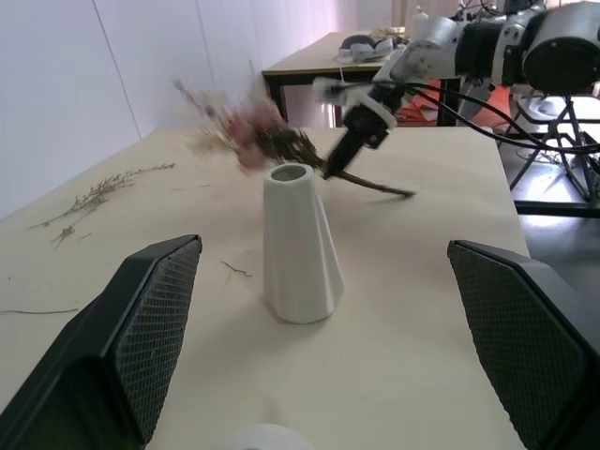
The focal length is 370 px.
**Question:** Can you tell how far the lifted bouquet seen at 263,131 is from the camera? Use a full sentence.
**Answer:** From the viewpoint of this photo, the lifted bouquet seen at 263,131 is 40 centimeters away.

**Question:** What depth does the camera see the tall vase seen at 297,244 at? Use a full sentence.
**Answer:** The estimated depth of the tall vase seen at 297,244 from the camera is 30 centimeters.

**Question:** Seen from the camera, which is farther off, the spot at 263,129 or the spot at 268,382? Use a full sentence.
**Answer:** From the camera's viewpoint, the farther of the spot at 263,129 and the spot at 268,382 is the spot at 263,129.

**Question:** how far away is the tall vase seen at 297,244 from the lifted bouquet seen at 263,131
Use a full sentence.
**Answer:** The vector from the lifted bouquet seen at 263,131 to the tall vase seen at 297,244 has a length of 16 centimeters.

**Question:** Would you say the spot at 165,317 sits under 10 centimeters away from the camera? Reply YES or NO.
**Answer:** YES.

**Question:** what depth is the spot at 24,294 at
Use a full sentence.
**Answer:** The distance between the lens and the spot at 24,294 is 43 centimeters.

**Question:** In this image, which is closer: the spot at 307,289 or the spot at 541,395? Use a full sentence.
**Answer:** Comparing how far the spot at 307,289 and the spot at 541,395 are from the camera, the nearer is the spot at 541,395.

